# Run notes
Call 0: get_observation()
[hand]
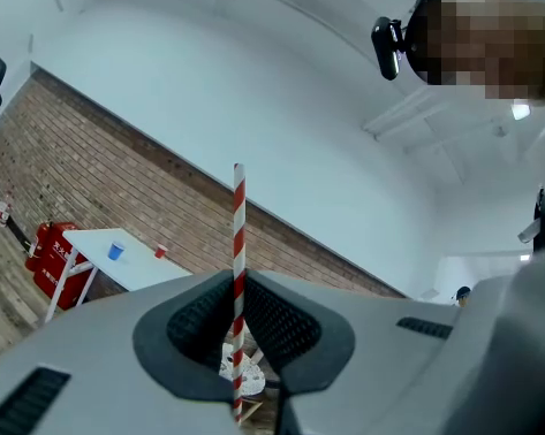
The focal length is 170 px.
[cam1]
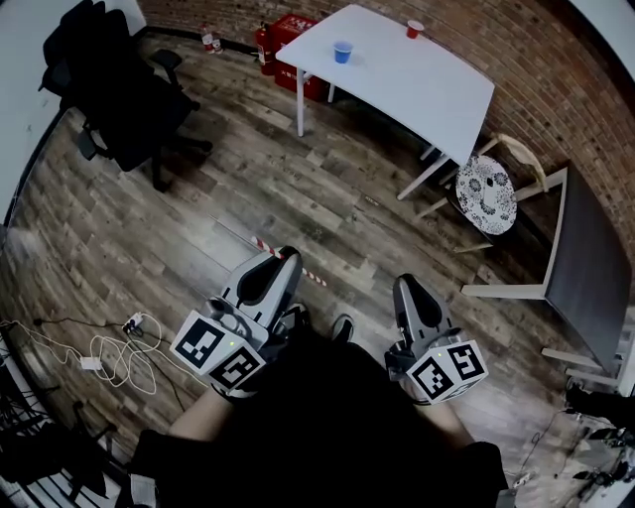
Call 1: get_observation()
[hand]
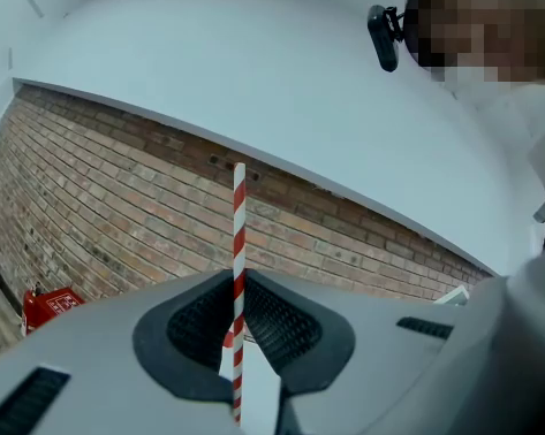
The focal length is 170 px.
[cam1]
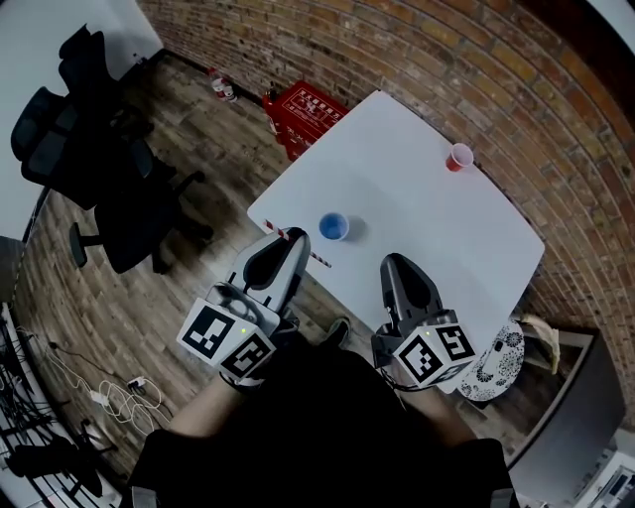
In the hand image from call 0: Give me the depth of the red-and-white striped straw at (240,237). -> It's 0.104 meters away.
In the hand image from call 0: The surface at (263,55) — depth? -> Depth: 1.355 meters.
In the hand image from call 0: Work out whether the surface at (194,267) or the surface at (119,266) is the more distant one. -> Probably the surface at (194,267).
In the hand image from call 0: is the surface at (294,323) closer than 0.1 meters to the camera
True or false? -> True.
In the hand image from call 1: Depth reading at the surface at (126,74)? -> 0.479 meters.
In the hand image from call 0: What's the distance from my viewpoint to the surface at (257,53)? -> Depth: 1.331 meters.
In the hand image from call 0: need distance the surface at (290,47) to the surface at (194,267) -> Around 2.507 meters.
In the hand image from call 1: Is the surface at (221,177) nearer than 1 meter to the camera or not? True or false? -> True.
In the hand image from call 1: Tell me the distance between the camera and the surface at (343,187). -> Maybe 0.671 meters.
